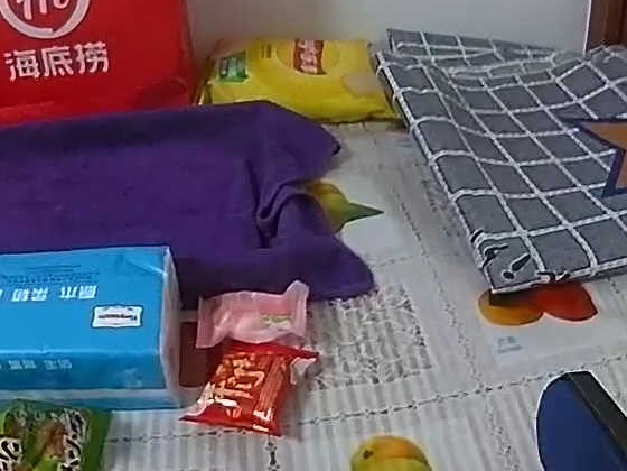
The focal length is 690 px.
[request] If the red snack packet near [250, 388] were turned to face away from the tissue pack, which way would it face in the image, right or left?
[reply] Right
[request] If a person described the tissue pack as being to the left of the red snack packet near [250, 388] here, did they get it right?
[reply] Yes
